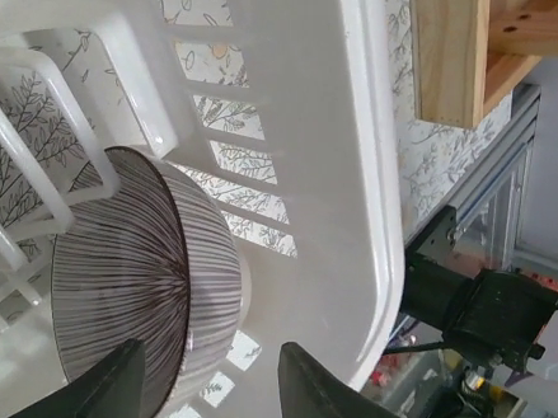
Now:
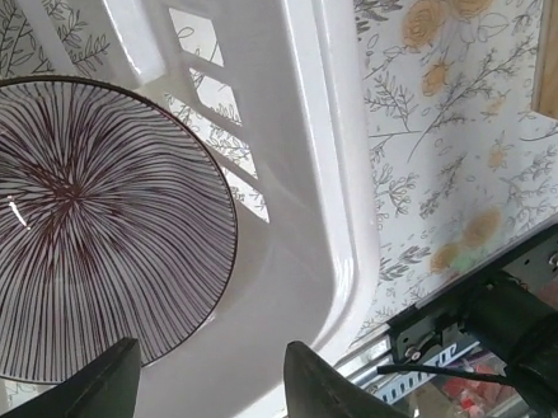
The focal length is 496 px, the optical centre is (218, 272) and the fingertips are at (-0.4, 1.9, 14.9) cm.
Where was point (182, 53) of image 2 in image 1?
[202, 129]
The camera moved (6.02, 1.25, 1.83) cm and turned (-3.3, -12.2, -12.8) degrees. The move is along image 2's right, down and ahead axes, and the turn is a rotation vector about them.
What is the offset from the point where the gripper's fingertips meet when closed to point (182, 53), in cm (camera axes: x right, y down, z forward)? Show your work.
Same point in image 1: (202, 129)
Lens distortion: small
Corrected for the turn = (202, 129) rotated by (3.3, 12.2, 12.8) degrees = (346, 106)
Shift in x = 346 − 182 = 164 px
Pixels from centre = 346 − 218 = 128 px
Depth = (focal length × move right − pixels from centre × move ahead) / shift = (496 × 6.02 − 128 × 1.83) / 164 = (2985.92 − 234.24) / 164 = 2751.68 / 164 = 16.8 cm
Right of the camera = (x − centre x) × depth / focal length = (182 − 218) × 16.8 / 496 = -1.2 cm
Down from the camera = (y − centre y) × depth / focal length = (53 − 272) × 16.8 / 496 = -7.4 cm
From the fingertips = (right, down, depth) − fingertips = (-1.2, -7.4, 16.8) − (-0.4, 1.9, 14.9) = (-0.8, -9.3, 1.9) cm
Between the fingers? no
